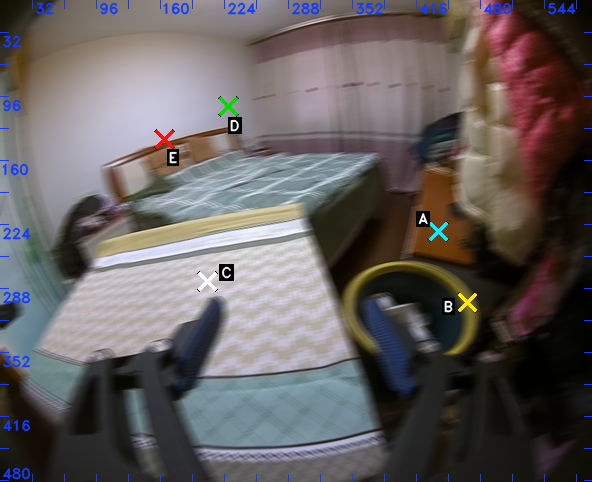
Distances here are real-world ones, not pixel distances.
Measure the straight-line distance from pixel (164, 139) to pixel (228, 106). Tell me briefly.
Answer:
I get 45.5 inches.
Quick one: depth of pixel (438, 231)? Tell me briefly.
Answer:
Pixel (438, 231) sits about 29.3 inches away.
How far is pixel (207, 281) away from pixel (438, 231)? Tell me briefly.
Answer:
approx 31.7 inches
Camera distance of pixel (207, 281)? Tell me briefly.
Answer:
The depth is 14.3 inches.
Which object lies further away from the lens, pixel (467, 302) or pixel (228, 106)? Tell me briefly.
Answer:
That's pixel (228, 106).
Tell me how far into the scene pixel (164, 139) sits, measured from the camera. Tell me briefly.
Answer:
Around 87.7 inches.
